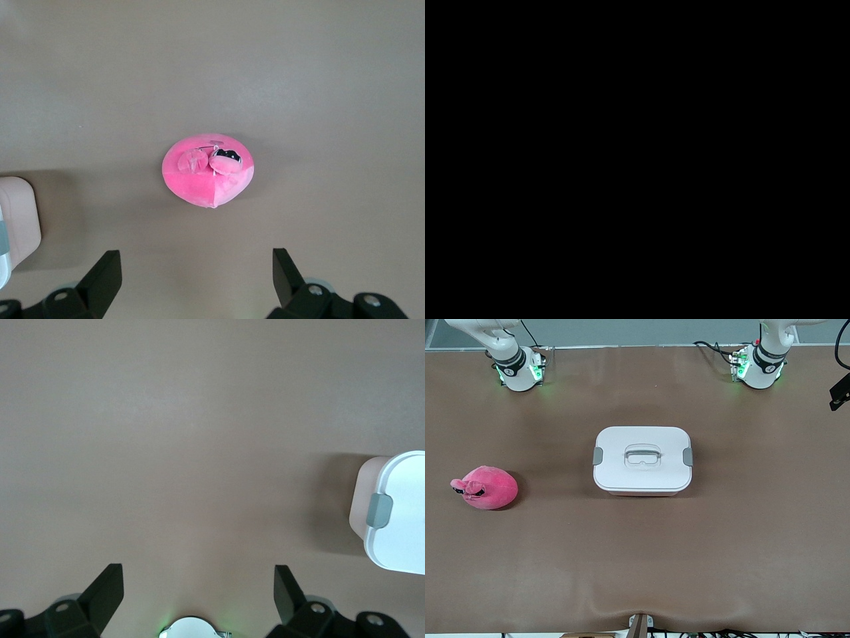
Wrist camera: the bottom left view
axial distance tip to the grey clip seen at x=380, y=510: 31 cm
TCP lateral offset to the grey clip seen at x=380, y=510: right: 32 cm
